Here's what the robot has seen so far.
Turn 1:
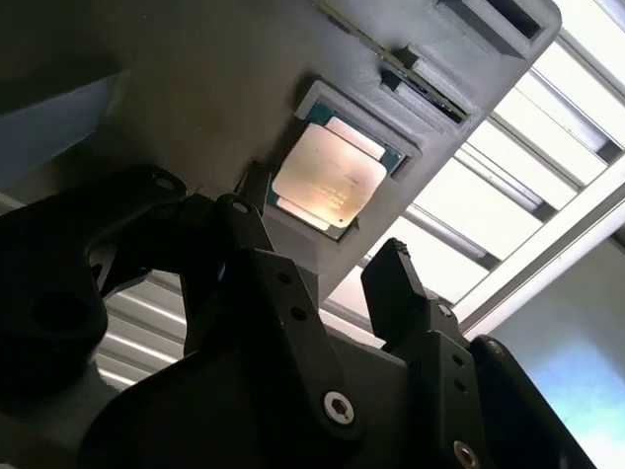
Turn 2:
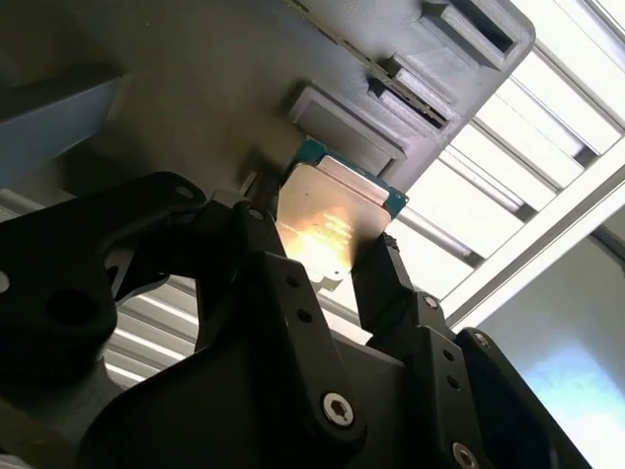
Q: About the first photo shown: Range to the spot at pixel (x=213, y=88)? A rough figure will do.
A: 17 cm
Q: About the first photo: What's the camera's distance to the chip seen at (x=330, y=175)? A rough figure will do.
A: 17 cm
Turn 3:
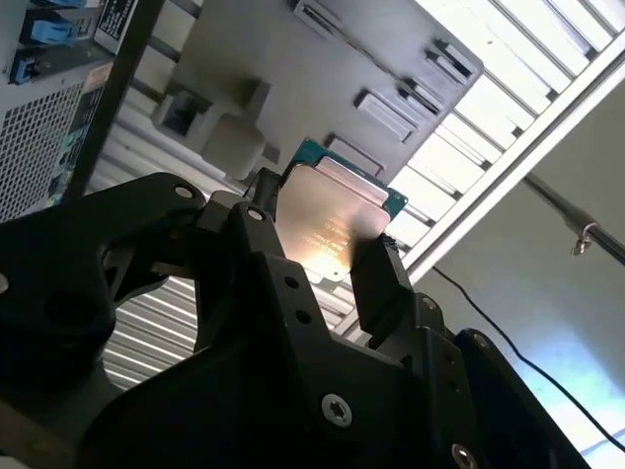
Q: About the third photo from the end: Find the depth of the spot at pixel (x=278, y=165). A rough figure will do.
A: 19 cm
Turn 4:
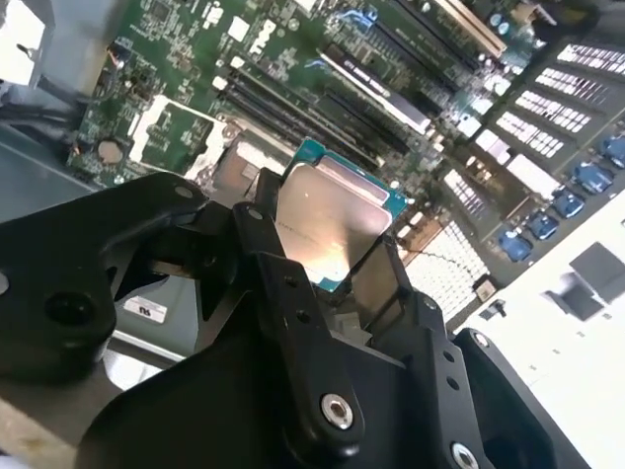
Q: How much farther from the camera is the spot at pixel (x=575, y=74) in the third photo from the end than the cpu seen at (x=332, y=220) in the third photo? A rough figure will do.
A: 5 cm
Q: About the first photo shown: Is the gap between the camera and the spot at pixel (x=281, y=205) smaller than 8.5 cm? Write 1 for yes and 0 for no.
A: 0
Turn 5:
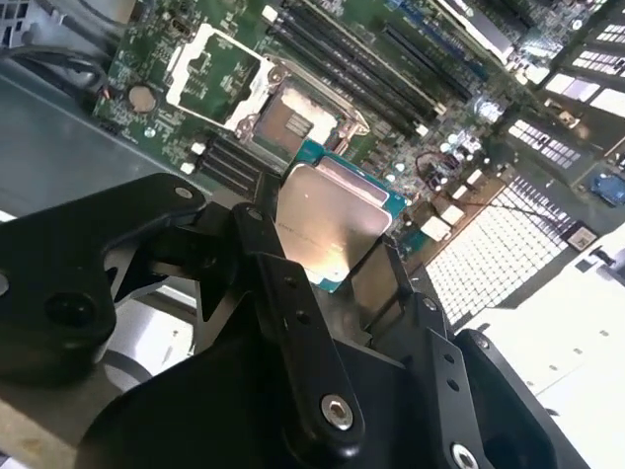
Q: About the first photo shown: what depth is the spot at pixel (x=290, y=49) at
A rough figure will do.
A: 16 cm
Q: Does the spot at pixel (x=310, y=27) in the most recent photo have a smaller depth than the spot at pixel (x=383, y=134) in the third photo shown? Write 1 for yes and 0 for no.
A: 1
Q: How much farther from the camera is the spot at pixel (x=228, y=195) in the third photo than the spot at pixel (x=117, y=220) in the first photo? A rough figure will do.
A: 4 cm
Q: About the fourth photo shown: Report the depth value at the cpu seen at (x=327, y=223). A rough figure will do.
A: 14 cm
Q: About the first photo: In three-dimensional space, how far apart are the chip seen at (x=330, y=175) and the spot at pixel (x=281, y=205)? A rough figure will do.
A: 3 cm
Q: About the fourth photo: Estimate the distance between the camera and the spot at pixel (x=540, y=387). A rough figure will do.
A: 58 cm
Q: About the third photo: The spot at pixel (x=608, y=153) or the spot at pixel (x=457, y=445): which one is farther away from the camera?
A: The spot at pixel (x=608, y=153)
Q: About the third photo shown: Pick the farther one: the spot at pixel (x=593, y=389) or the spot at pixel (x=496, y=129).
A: The spot at pixel (x=593, y=389)
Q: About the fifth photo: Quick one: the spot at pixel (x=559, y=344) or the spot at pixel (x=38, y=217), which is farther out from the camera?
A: The spot at pixel (x=559, y=344)
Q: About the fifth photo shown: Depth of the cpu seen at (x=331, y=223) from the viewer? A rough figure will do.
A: 14 cm
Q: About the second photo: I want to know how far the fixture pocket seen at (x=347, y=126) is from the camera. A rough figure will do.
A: 18 cm
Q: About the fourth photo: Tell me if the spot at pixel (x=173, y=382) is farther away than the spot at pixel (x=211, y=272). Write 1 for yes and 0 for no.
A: 0
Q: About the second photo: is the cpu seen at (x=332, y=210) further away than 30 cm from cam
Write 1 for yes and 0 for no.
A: 0
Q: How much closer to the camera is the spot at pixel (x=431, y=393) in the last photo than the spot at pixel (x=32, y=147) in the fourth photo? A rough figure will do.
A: 27 cm
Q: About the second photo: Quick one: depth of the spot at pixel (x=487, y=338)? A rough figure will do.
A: 11 cm
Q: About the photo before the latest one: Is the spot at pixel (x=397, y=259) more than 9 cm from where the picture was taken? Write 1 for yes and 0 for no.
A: 1
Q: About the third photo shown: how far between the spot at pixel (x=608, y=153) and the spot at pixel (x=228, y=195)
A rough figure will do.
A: 152 cm
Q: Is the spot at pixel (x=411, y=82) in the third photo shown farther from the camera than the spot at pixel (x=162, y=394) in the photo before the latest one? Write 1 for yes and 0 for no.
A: 1
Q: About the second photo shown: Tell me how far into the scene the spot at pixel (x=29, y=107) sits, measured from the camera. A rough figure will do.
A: 11 cm
